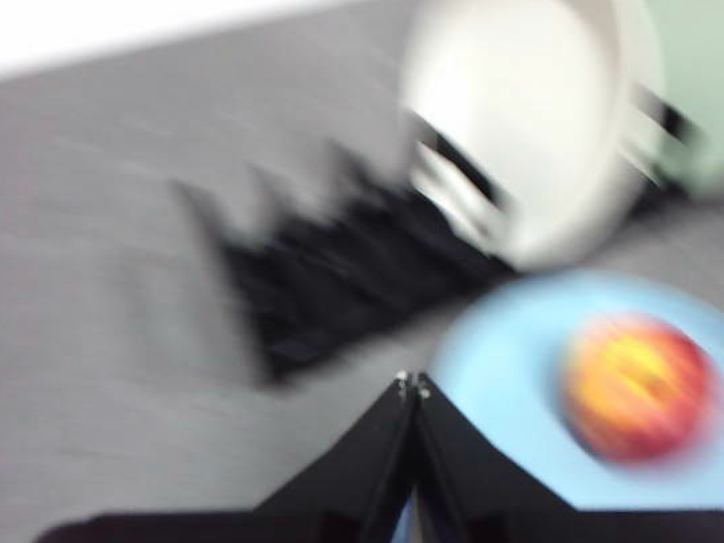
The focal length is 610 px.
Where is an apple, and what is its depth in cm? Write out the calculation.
Pixel: (639, 388)
Edge pixels: (639, 317), (639, 463)
Span in pixels = 463 - 317 = 146 px
True span ~ 7.1 cm
Distance from the camera = focal length * true span / span in pixels = 610 * 7.1 / 146 = 29.7 cm
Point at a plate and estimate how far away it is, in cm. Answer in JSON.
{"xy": [510, 349], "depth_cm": 37.7}
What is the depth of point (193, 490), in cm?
32.6
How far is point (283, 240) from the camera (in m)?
0.433
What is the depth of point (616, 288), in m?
0.406
